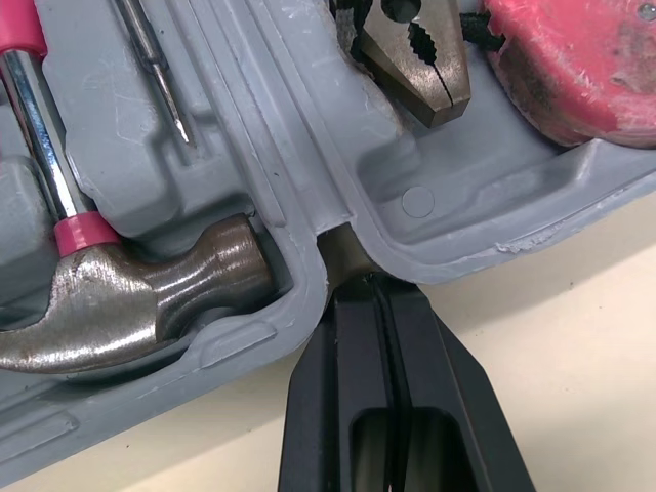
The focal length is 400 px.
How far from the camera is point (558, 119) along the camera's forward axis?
9.0cm

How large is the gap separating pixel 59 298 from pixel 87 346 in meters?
0.012

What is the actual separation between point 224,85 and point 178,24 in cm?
2.2

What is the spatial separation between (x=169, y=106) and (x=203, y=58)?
0.014 meters

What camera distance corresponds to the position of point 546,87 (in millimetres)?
88

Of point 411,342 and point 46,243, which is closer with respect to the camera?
point 411,342

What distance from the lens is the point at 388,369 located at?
6.5 centimetres

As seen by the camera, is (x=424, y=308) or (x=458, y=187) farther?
(x=458, y=187)

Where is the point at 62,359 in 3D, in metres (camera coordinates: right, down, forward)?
(-0.056, 0.023, 0.084)

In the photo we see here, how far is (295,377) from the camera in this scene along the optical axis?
6.5cm

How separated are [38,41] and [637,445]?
17.3 cm

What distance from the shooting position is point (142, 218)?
94 mm

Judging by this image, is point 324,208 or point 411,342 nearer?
point 411,342

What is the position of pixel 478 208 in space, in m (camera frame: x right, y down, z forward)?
(0.035, -0.009, 0.096)

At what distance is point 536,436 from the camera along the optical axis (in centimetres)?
9.5

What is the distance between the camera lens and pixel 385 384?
0.062 metres

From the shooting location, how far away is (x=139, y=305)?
8.6 centimetres
